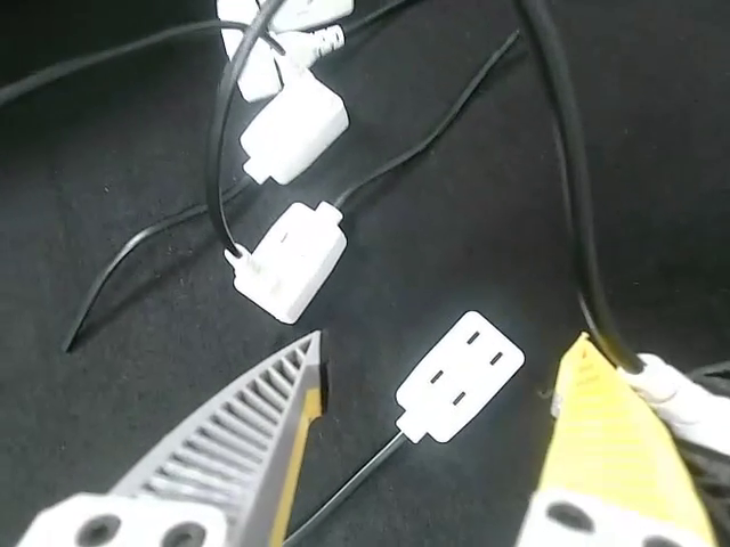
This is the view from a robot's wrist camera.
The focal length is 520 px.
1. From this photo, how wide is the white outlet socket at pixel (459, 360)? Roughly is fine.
Around 3 centimetres across.
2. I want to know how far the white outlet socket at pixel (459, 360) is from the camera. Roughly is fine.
I'd estimate 21 centimetres.
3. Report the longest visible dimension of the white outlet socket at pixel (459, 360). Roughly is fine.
About 6 centimetres.
